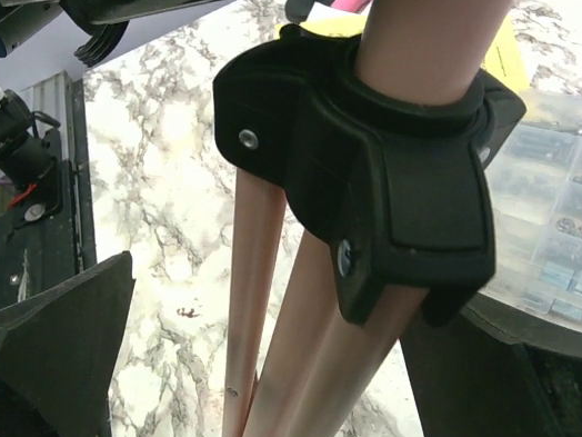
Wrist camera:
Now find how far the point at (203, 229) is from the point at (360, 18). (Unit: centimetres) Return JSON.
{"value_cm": 35.4}
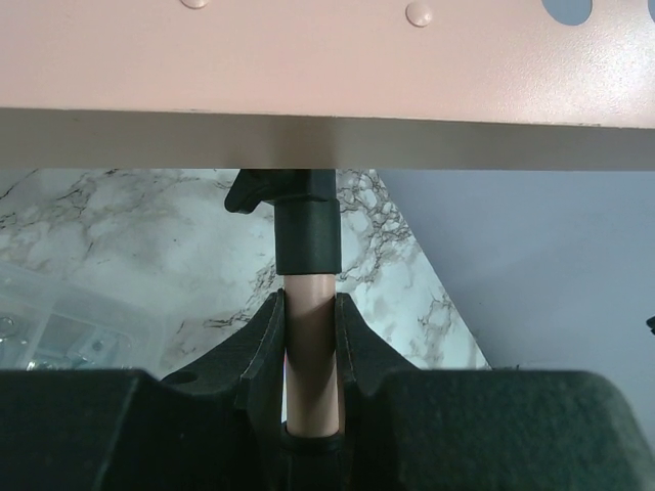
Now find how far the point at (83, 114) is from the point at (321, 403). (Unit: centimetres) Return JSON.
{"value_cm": 10.3}
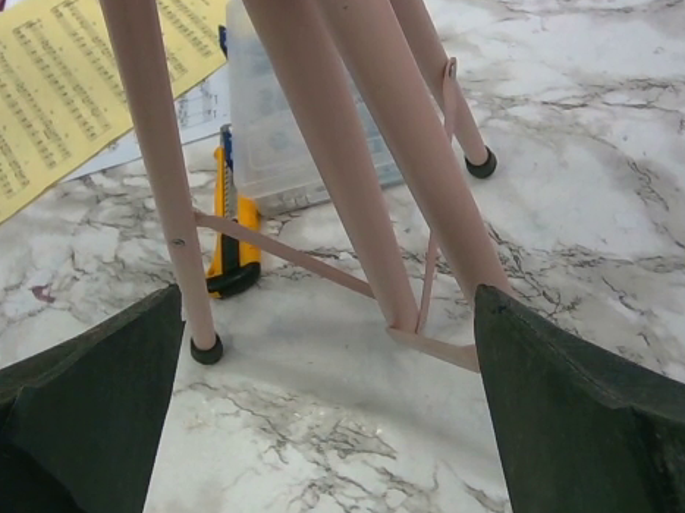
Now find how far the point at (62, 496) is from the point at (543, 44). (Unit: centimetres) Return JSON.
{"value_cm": 44.2}
